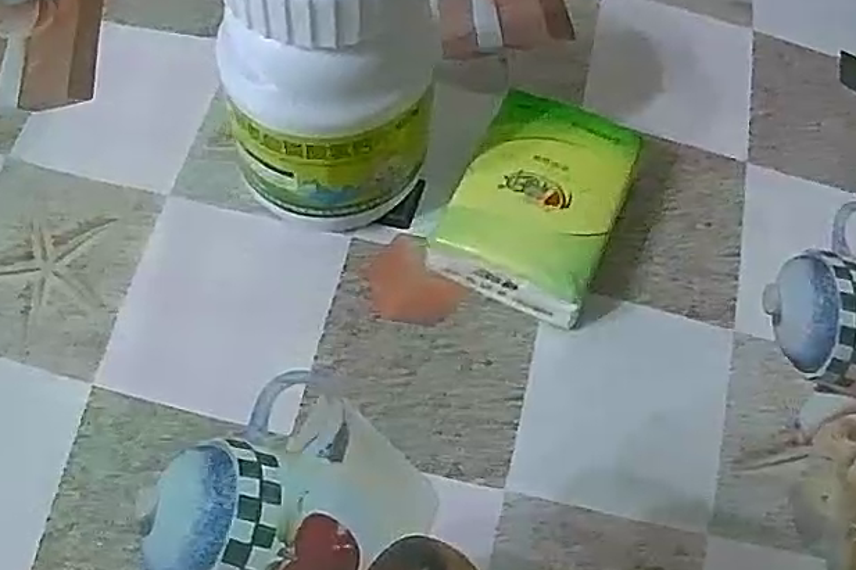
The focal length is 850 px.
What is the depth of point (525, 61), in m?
0.29
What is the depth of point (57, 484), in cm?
22.3
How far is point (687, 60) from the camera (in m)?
0.30
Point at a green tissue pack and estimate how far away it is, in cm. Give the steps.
Position in the image: (523, 233)
Edge pixels: (462, 175), (609, 233)
Size in pixels = sqrt((609 - 462)**2 + (233 - 175)**2) = 158 px
Actual size ~ 4.6 cm
Distance from the camera = focal length * actual size / size in pixels = 850 * 4.6 / 158 = 24.7 cm
